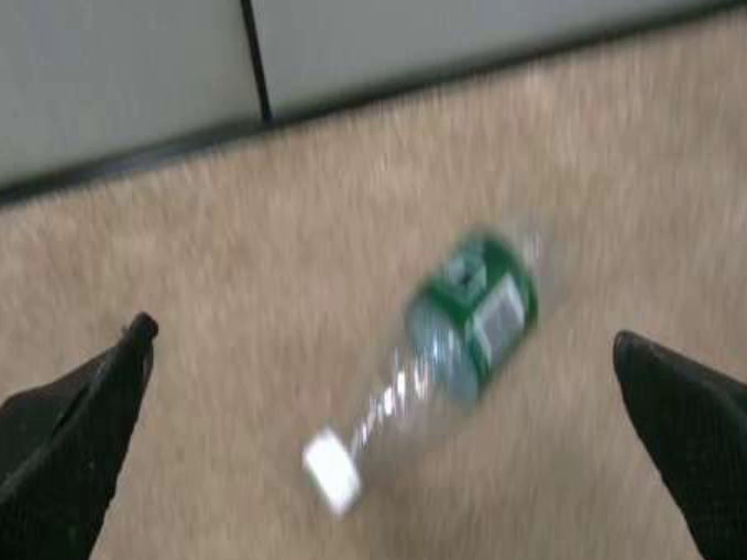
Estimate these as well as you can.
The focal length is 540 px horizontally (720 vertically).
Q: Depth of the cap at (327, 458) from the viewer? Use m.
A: 0.280 m
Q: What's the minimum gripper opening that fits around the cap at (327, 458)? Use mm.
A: 21 mm
